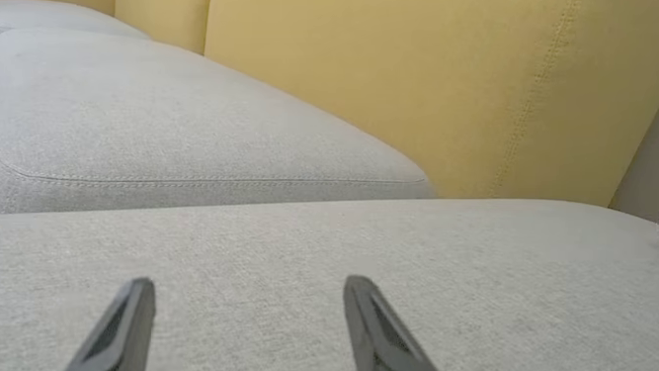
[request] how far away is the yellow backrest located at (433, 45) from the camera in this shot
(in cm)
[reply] It's about 77.7 centimetres away.
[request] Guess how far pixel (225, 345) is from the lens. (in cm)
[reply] It's roughly 16.0 centimetres from the lens.
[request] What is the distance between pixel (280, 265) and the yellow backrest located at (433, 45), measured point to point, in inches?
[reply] Approximately 24.5 inches.
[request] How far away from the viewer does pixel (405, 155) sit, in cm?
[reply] Estimated at 79.3 centimetres.
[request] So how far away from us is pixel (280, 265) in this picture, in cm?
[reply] I'd estimate 22.9 centimetres.
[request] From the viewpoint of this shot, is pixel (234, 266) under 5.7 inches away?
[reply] Nope.
